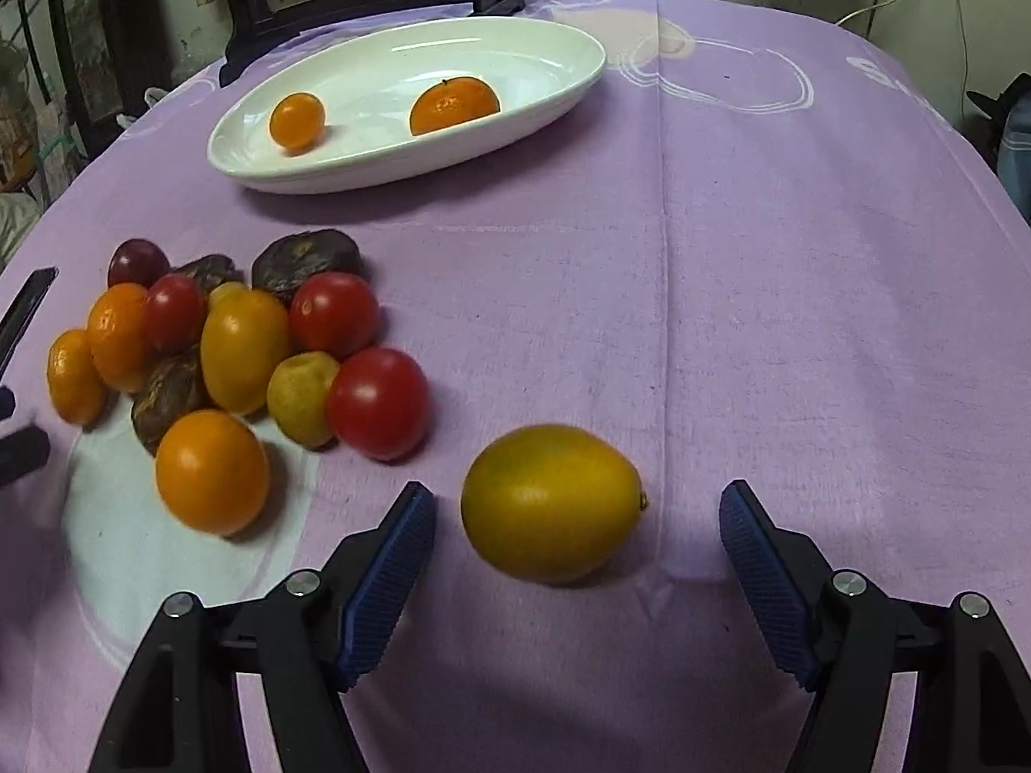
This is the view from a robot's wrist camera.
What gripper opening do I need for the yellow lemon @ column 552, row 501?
0.037 m

